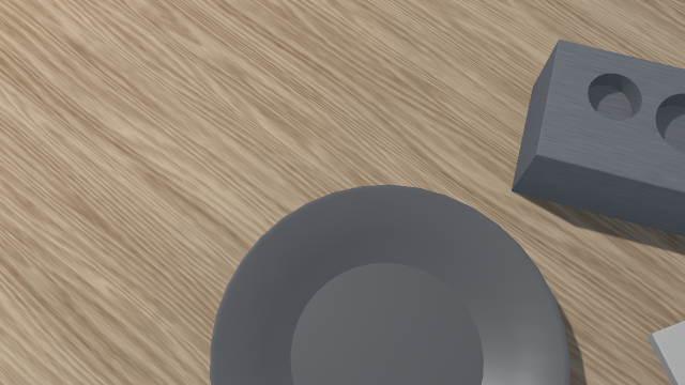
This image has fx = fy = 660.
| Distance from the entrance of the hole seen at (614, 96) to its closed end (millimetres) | 13 |
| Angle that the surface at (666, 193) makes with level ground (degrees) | 88 |
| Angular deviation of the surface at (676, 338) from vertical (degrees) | 90 |
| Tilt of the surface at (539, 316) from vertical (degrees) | 59 |
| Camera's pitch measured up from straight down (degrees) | 21 |
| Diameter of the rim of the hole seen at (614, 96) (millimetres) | 28 |
